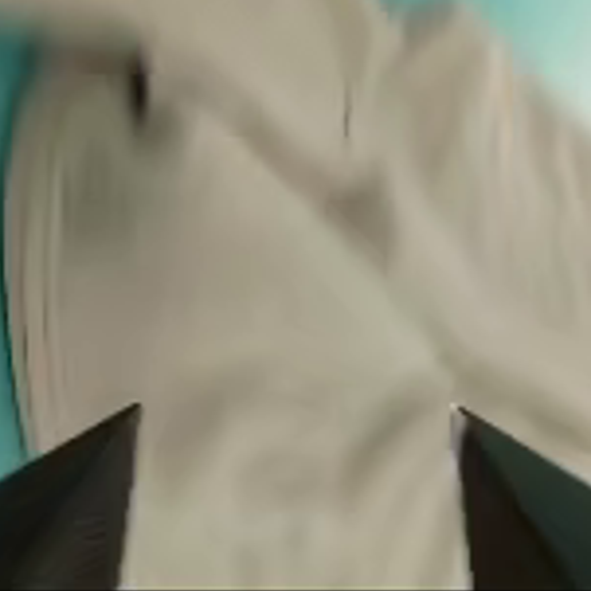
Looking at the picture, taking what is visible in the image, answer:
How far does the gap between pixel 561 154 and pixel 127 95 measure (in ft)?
0.720

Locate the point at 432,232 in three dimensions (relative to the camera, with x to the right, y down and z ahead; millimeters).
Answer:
(55, -25, 374)

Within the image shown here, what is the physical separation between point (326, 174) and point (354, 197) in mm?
16

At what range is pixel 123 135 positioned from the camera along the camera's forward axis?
0.944 ft

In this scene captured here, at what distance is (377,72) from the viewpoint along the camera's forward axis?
351 millimetres

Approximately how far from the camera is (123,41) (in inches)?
11.18

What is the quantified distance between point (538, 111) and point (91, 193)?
21.8cm

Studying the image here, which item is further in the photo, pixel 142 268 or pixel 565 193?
pixel 565 193

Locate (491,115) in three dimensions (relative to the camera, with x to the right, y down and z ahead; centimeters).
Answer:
(8.1, -7.5, 39.0)

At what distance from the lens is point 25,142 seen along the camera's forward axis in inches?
10.75

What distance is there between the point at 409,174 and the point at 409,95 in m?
0.030

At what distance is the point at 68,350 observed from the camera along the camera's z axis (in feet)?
0.935

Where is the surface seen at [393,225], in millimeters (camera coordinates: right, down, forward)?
(37, -27, 360)

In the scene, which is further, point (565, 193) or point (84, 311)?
point (565, 193)

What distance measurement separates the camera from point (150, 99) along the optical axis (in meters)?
0.292

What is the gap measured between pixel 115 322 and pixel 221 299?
38 mm

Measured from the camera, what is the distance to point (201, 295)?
0.309 meters

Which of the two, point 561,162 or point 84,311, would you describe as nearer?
point 84,311

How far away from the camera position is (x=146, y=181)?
294 millimetres

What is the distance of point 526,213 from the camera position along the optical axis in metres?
0.411
